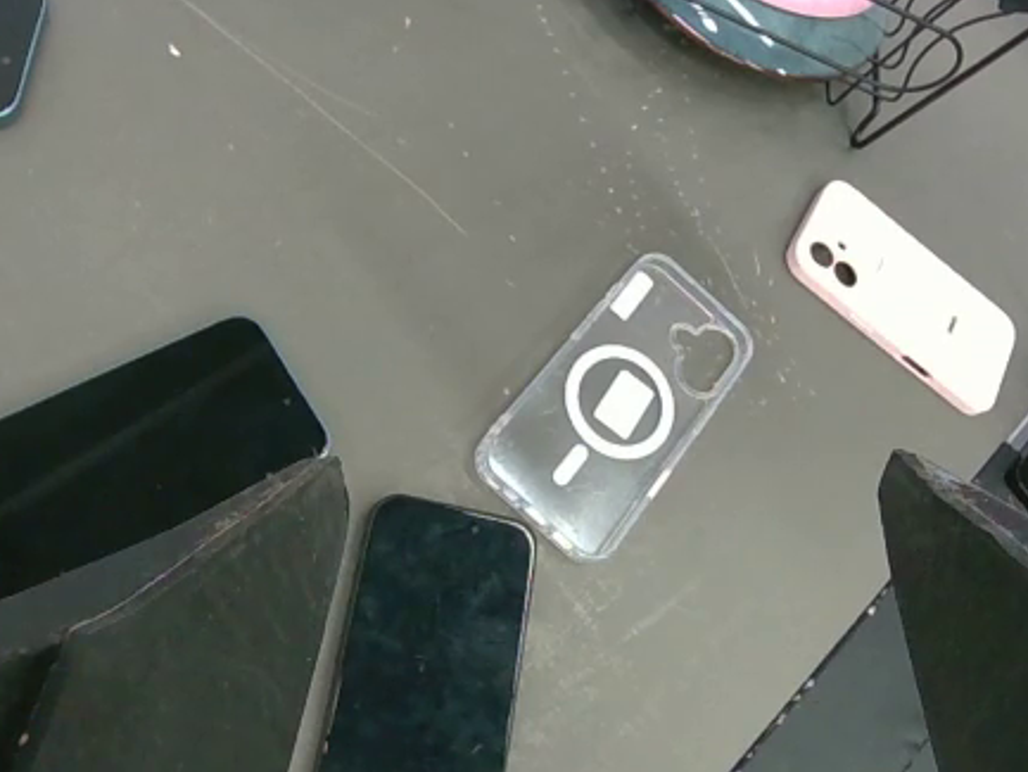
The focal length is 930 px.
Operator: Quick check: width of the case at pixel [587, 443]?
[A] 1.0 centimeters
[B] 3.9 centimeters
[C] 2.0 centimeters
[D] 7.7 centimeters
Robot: D
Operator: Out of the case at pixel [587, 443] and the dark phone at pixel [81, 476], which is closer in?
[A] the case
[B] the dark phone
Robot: B
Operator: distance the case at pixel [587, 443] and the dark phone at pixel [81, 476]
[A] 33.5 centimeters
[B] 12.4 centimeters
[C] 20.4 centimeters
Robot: C
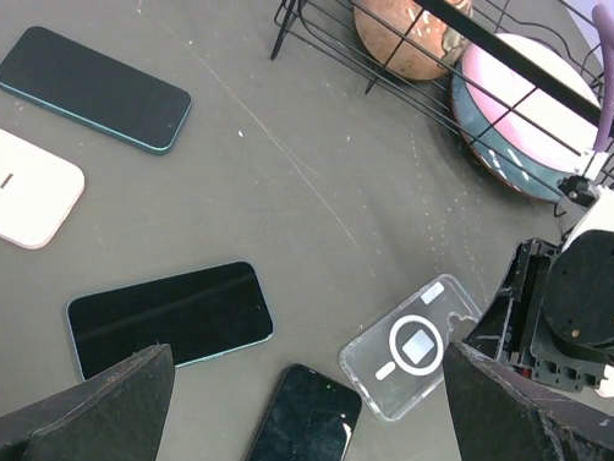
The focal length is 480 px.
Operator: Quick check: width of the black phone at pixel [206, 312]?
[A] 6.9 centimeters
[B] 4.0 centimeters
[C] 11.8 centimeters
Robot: A
